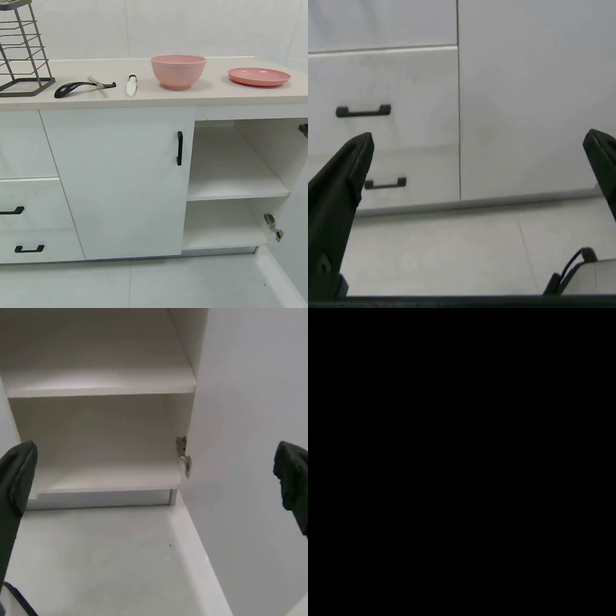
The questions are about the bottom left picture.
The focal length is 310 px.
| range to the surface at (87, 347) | 688 millimetres. |
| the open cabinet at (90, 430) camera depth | 874 millimetres. |
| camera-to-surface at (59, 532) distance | 803 millimetres. |
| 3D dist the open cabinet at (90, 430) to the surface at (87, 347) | 253 millimetres. |
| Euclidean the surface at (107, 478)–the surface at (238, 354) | 447 millimetres. |
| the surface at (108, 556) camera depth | 762 millimetres. |
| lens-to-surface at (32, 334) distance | 715 millimetres. |
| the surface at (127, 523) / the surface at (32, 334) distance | 529 millimetres. |
